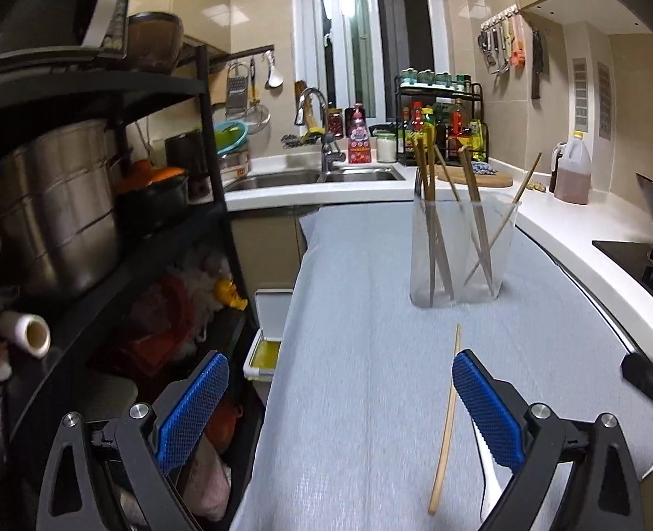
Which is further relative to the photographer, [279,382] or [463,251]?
[463,251]

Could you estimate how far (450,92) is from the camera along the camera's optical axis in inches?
39.09

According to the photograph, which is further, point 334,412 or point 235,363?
point 235,363

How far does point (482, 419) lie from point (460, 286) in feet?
1.055

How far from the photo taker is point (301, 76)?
1.178 meters

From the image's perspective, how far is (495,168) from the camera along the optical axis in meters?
0.997

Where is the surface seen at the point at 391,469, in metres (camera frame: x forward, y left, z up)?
(0.186, -0.053, -0.172)

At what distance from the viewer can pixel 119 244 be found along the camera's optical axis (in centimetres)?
46.9

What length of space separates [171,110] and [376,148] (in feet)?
3.186

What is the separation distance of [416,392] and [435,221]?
0.653 ft

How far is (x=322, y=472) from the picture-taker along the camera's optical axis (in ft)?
0.627

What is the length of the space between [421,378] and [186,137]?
0.971 m

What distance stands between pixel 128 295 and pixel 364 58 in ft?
4.665

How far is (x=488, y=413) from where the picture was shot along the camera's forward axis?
7.1cm

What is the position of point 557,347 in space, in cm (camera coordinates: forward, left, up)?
(26.4, -30.0, -10.6)

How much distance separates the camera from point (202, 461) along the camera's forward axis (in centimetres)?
50.9

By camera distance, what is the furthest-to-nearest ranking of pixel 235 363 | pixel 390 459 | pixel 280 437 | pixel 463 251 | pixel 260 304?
pixel 260 304
pixel 235 363
pixel 463 251
pixel 280 437
pixel 390 459

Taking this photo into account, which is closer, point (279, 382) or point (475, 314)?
point (279, 382)

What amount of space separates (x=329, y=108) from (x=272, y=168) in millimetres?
426

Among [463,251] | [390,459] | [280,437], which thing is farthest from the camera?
[463,251]

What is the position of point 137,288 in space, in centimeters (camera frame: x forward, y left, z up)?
(43.5, 35.0, -4.1)

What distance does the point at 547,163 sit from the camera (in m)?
0.756

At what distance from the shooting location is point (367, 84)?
3.946ft
